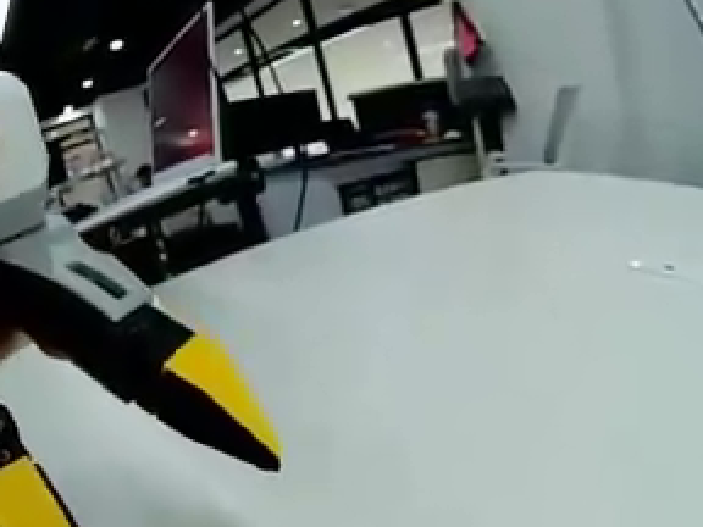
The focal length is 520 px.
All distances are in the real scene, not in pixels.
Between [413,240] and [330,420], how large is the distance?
36.0 cm

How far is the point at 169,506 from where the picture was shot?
189 millimetres

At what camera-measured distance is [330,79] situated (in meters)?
4.077

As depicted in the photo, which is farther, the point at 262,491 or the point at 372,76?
the point at 372,76

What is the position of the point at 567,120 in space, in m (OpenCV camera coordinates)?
(0.941, -0.691, 2.111)

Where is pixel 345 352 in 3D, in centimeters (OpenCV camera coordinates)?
(-0.4, 5.5, 31.4)

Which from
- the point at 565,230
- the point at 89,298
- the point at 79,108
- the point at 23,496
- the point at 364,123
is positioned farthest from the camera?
the point at 79,108

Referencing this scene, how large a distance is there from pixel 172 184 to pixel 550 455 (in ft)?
1.889

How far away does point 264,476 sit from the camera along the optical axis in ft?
0.658

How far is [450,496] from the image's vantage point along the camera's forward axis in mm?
173

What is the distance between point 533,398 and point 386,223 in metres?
0.482

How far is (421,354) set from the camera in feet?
0.960

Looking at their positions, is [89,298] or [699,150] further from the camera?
[699,150]

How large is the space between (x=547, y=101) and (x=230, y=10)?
3.059 meters

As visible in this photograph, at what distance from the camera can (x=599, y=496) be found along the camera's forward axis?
0.158m

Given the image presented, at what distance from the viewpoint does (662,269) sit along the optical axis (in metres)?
0.389

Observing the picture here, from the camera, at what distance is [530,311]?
0.336 m

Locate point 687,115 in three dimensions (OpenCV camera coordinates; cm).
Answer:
(139.8, -74.9, 181.7)

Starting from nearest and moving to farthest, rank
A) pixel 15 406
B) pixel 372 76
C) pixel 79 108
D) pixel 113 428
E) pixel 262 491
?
1. pixel 262 491
2. pixel 113 428
3. pixel 15 406
4. pixel 372 76
5. pixel 79 108

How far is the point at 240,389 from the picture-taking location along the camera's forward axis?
0.519ft

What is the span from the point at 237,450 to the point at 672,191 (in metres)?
0.908

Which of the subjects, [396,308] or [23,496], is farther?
[396,308]

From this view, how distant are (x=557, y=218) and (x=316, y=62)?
3.892 m
